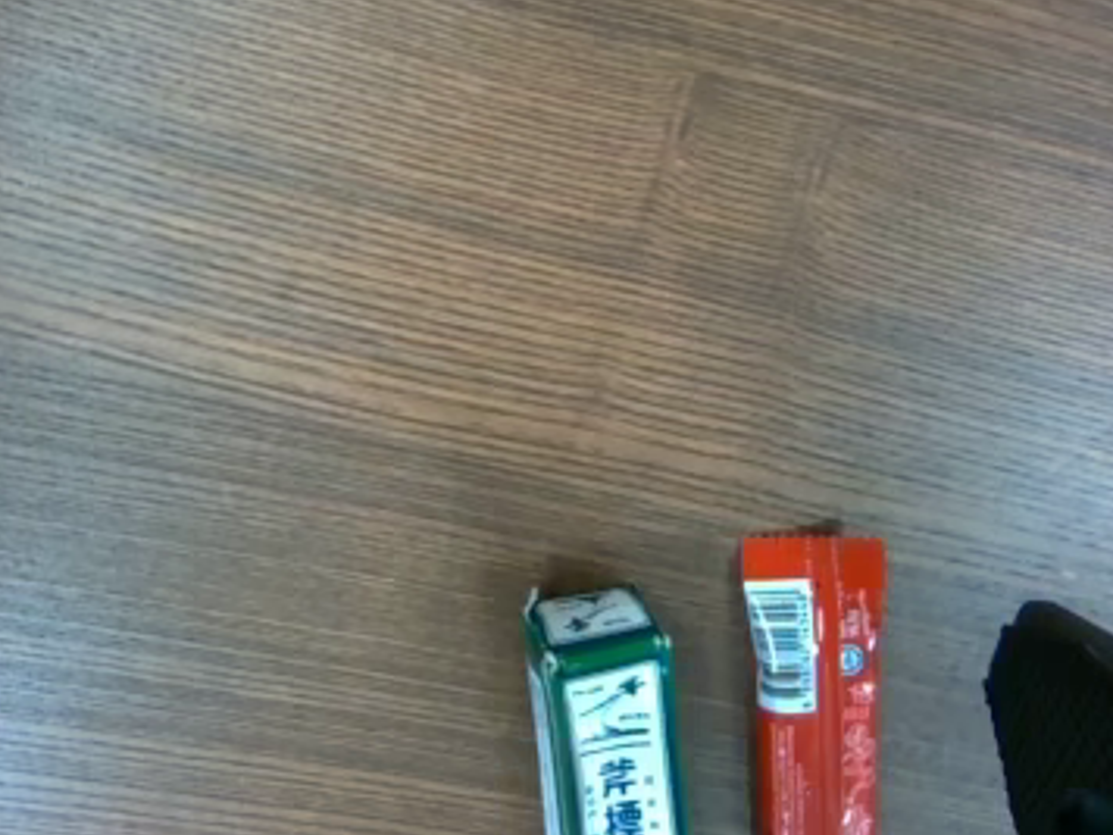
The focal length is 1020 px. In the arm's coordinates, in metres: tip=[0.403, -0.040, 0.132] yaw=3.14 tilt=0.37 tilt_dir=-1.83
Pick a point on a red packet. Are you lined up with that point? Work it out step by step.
Red packet: pixel (811, 570)
Spot straight below the gripper: (431, 387)
Error right in the picture: about 0.093 m
Error up in the picture: about -0.045 m
Picture right, in the arm's axes = (cos(yaw), sin(yaw)) = (cos(3.14), sin(3.14)) = (-1.000, 0.002)
Picture up, in the arm's axes = (-sin(yaw), cos(yaw)) = (-0.002, -1.000)
Move = error right * picture right + error up * picture up = 0.093 * (-1.000, 0.002) + (-0.045) * (-0.002, -1.000) = (-0.093, 0.045) m
New position = tip + move = (0.403, -0.040) + (-0.093, 0.045) = (0.310, 0.005) m
Length of the move = sqrt((-0.093)^2 + 0.045^2) = 0.103 m
Lined up (within 0.02 m)? 0.103 >= 0.02, so no
